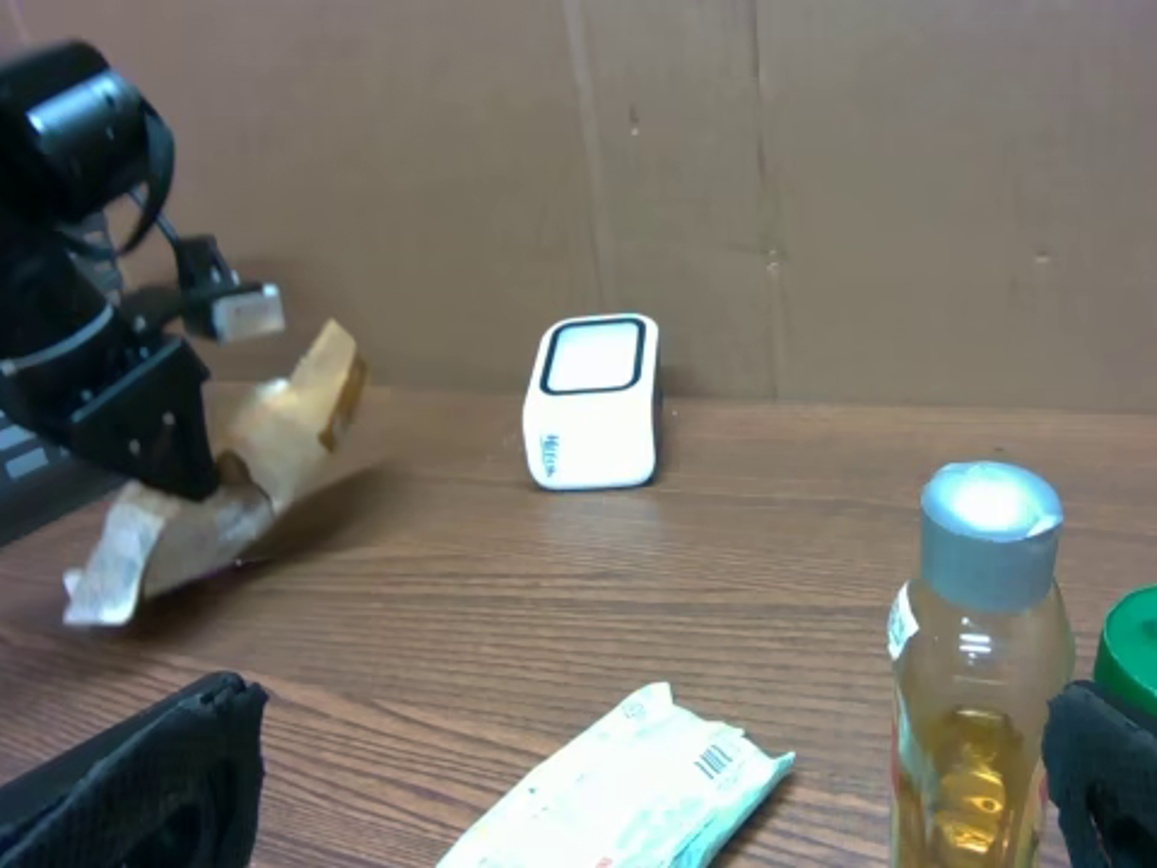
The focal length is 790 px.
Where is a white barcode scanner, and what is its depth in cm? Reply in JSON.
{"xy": [596, 396], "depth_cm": 53.1}
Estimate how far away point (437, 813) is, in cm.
31.1
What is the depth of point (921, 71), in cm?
51.4
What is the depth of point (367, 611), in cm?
44.1
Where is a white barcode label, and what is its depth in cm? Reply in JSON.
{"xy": [714, 760], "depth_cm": 29.2}
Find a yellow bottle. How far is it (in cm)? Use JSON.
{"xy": [982, 649], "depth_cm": 17.9}
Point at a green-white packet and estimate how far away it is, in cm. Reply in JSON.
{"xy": [639, 796], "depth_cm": 28.0}
